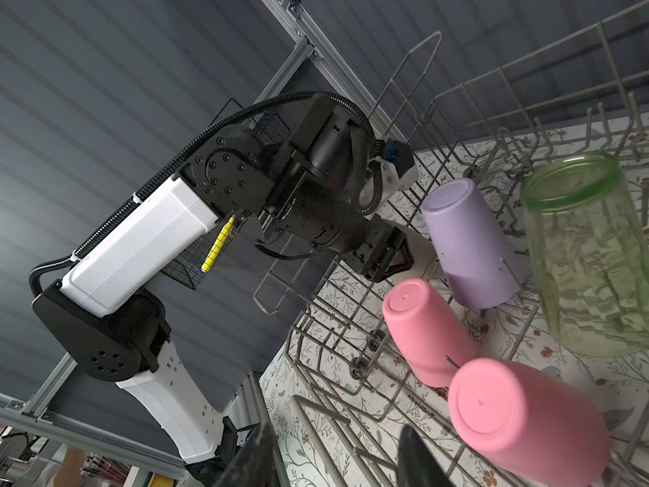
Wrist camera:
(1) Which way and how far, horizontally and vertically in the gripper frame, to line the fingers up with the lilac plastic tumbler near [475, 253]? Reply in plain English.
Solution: The gripper should go 0.145 m right and 0.043 m down.
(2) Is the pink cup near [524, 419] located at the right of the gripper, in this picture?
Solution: Yes
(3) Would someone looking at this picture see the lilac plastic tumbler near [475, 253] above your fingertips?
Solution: Yes.
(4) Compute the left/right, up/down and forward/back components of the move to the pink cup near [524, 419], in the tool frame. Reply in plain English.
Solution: The TCP reaches the pink cup near [524, 419] after a tool-frame translation of 0.115 m right, 0.075 m down and 0.069 m forward.
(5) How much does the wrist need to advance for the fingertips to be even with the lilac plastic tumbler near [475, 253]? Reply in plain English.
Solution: Approx. 0.234 m.
